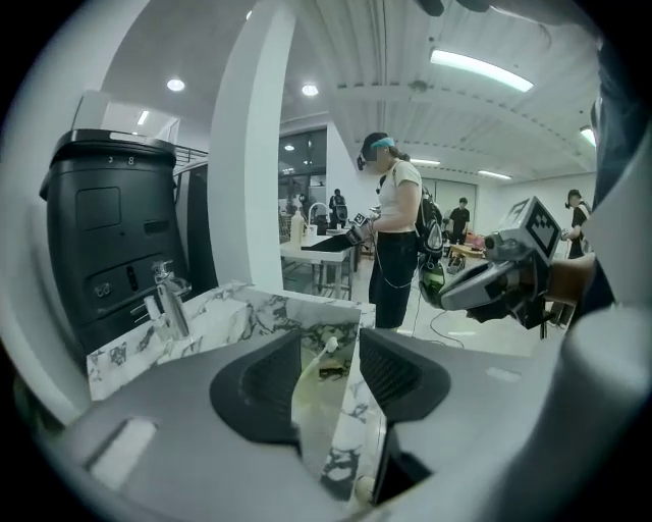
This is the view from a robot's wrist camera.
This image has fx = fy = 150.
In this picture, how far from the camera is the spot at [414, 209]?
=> 70.9 cm
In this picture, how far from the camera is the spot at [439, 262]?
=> 84.8 cm
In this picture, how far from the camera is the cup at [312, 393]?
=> 27.6 cm
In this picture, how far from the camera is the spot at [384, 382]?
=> 6.4 cm
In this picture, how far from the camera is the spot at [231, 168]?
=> 45.7 cm
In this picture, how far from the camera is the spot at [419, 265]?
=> 90.9 cm
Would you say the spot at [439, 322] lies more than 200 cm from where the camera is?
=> Nope
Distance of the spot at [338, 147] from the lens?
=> 405.8 cm
